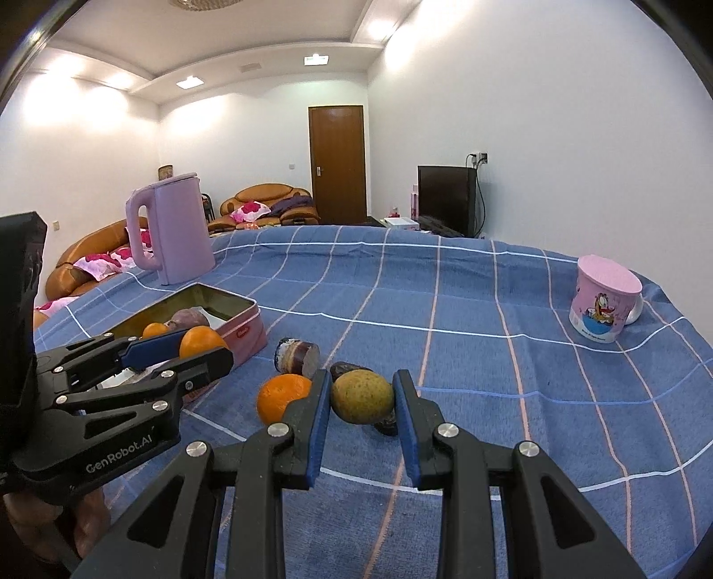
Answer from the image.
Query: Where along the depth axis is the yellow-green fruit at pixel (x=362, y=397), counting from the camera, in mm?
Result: The camera is 104 mm from the yellow-green fruit at pixel (x=362, y=397).
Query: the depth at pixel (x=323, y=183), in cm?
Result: The depth is 404.8 cm.
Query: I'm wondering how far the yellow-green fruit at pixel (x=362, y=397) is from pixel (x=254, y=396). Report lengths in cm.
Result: Around 14.7 cm.
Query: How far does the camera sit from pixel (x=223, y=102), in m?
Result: 3.023 m from the camera.
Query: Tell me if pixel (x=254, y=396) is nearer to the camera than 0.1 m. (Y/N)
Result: N
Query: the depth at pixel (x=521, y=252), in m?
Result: It's 0.366 m away.
